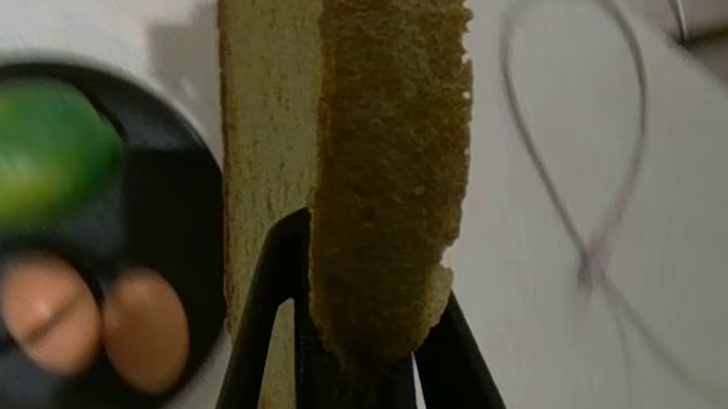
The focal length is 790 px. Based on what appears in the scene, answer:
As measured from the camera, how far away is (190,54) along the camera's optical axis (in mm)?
442

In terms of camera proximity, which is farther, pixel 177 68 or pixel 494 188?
pixel 494 188

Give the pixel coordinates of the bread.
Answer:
(357, 99)

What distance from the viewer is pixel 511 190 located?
550mm

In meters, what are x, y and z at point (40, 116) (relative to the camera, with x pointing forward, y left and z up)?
(0.342, 0.145, 0.040)

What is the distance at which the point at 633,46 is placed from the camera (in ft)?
1.988

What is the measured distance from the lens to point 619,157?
598 mm

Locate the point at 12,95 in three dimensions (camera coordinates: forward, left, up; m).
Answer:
(0.345, 0.160, 0.050)

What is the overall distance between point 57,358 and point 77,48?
165 millimetres

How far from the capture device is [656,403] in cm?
60.6

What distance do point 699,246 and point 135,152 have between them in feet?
1.440

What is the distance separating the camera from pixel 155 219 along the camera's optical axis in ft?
1.382

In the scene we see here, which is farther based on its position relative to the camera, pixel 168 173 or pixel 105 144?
pixel 168 173

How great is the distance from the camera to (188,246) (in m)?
0.427

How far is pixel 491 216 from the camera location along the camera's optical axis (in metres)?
0.541

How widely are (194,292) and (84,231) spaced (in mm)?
67

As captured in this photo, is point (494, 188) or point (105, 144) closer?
point (105, 144)

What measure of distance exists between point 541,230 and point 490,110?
0.300 feet
